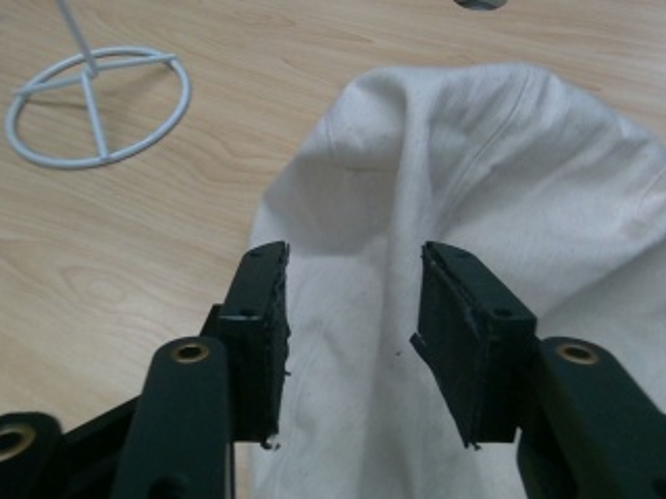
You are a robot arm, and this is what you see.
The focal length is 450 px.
How far would I have to move to get from the spot at pixel column 354, row 319 to the spot at pixel column 615, row 215 in a straight line?
Options: 120 mm | 64 mm

120 mm

I'm trying to tell which is farther from the camera, the spot at pixel column 423, row 44 or the spot at pixel column 265, row 300.
Options: the spot at pixel column 423, row 44 | the spot at pixel column 265, row 300

the spot at pixel column 423, row 44

Distance of the spot at pixel column 354, row 319 from camera < 100 mm?
Options: No | Yes

No

